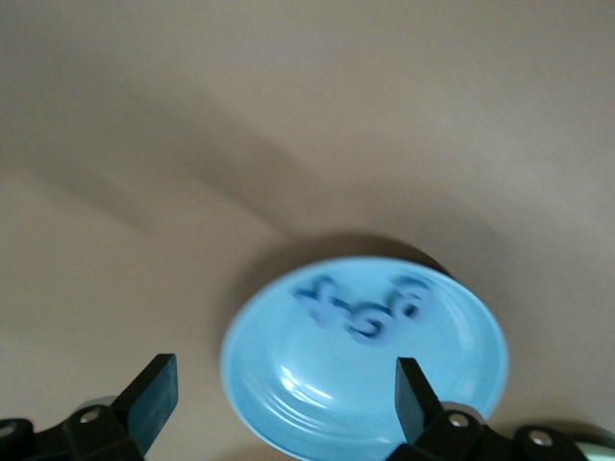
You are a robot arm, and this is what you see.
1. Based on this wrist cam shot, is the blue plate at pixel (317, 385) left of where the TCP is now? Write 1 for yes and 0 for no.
0
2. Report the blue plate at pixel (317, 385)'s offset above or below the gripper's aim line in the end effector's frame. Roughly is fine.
7 cm down.
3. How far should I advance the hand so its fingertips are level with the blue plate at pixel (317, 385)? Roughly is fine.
Around 12 cm.
